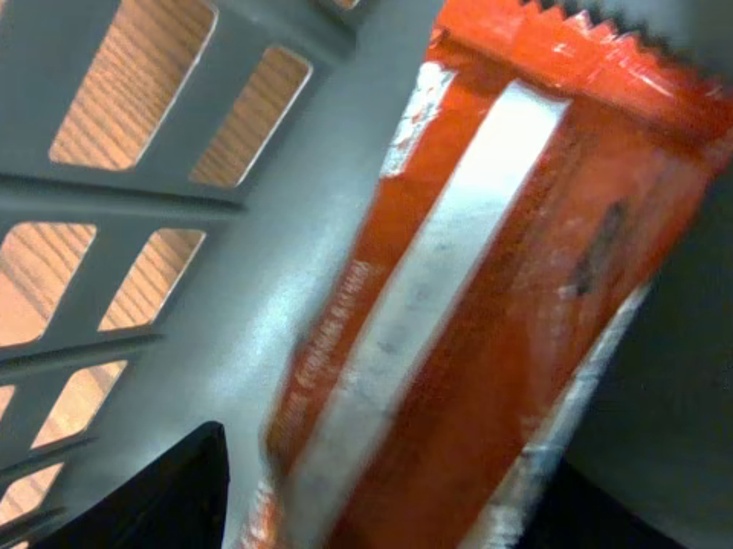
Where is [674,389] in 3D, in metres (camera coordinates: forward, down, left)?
(0.085, 0.020, -0.053)

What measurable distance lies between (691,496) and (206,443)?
8.4 centimetres

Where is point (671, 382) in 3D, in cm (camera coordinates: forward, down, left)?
(8.5, 1.8, -5.2)

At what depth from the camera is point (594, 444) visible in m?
0.090

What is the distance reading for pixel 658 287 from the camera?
0.276ft

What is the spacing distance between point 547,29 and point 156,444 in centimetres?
12.9

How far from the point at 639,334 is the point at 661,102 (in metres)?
0.038

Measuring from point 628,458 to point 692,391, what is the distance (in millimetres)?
16

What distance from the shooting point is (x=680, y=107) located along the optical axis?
0.247 feet

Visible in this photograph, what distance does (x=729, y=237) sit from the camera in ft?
0.262

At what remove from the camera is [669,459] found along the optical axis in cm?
8.6

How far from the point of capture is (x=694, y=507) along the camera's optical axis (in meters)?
0.085

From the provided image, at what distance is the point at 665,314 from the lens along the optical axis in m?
0.084

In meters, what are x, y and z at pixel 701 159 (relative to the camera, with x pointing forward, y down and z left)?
(0.075, -0.017, -0.051)

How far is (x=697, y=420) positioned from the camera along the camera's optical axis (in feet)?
0.275

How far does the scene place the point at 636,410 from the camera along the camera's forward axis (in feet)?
0.286
